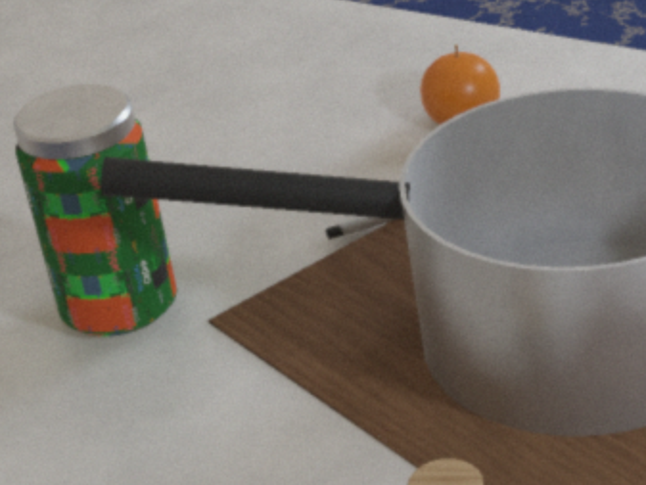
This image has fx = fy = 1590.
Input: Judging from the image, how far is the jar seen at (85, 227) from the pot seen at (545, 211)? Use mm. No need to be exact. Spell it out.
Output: two hundred ninety millimetres
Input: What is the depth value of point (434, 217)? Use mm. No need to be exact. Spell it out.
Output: nine hundred seventy millimetres
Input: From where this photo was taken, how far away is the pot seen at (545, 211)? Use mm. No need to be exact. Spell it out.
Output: one thousand twenty-one millimetres
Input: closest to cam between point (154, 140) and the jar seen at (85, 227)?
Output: the jar seen at (85, 227)
